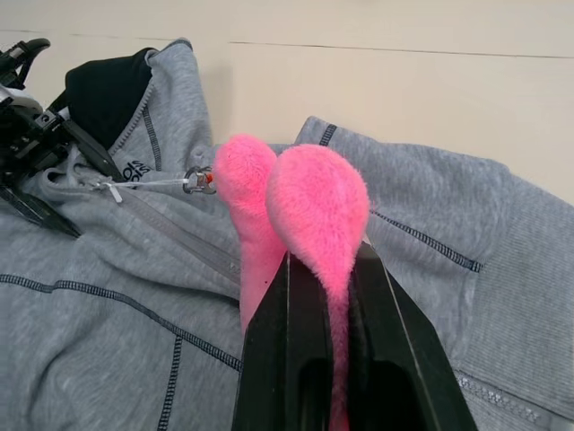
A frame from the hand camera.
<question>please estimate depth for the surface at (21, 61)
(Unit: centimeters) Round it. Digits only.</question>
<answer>23</answer>
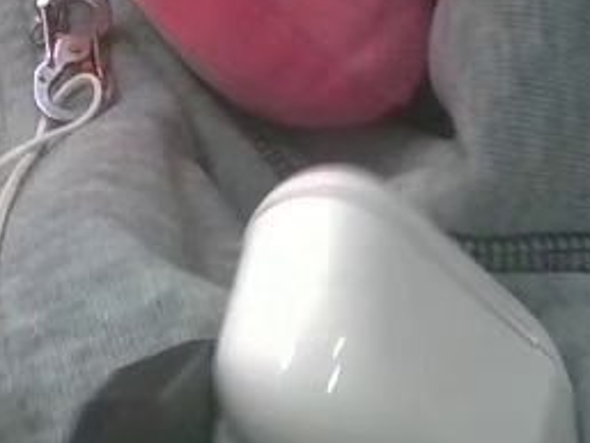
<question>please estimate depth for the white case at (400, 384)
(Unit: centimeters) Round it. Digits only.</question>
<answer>9</answer>
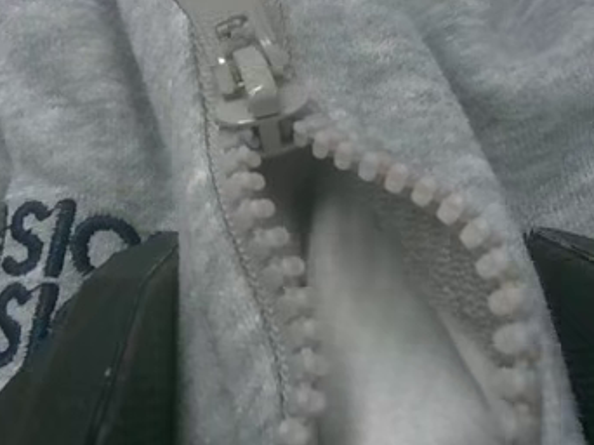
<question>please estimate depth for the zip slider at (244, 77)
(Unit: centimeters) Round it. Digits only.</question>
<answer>9</answer>
